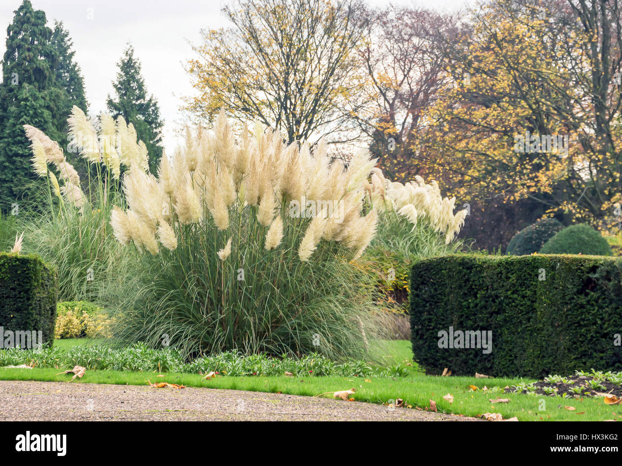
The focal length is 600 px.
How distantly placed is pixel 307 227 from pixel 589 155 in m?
12.3

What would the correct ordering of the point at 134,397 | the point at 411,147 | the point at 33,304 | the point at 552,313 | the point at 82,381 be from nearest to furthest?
the point at 134,397 < the point at 82,381 < the point at 552,313 < the point at 33,304 < the point at 411,147

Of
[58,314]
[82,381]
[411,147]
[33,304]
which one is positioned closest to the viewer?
[82,381]

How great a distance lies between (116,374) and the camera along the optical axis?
5.44m

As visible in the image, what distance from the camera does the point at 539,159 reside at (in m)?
17.6

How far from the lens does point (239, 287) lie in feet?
20.8

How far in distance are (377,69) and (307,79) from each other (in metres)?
4.98

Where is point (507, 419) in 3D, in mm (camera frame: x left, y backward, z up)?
(-1363, -4116, -1290)

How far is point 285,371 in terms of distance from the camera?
18.8 feet

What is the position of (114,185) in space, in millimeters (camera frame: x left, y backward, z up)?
(3615, -10989, 876)

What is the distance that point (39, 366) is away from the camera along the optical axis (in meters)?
5.92

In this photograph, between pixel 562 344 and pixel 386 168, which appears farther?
pixel 386 168

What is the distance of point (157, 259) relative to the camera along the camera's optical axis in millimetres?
6603

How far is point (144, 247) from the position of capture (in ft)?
21.6

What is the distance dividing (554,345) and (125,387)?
4208mm

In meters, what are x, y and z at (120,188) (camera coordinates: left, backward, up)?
(3.82, -11.98, 0.89)

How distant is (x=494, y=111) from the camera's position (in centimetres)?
1862

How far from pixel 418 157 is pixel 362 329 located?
55.4 ft

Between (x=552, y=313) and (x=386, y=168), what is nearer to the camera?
(x=552, y=313)

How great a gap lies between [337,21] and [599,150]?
34.0 feet

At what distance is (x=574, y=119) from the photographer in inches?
638

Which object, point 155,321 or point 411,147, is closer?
point 155,321

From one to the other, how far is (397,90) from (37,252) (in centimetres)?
1739
